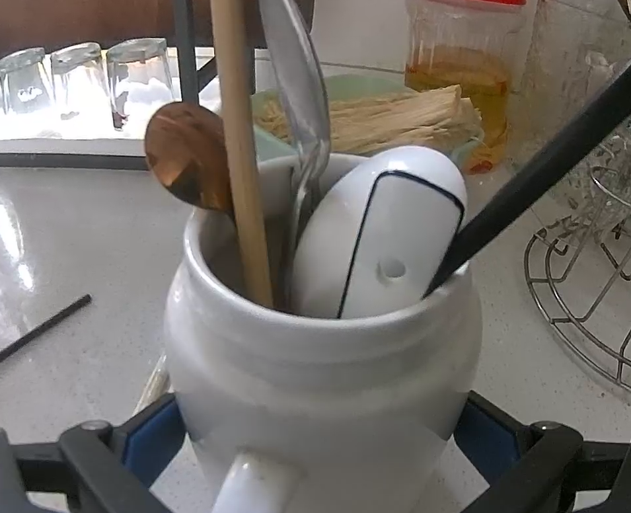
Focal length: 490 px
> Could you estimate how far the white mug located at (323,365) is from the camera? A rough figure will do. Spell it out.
Eight centimetres
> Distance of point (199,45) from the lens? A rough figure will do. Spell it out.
Thirty-seven centimetres
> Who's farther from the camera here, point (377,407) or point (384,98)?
Point (384,98)
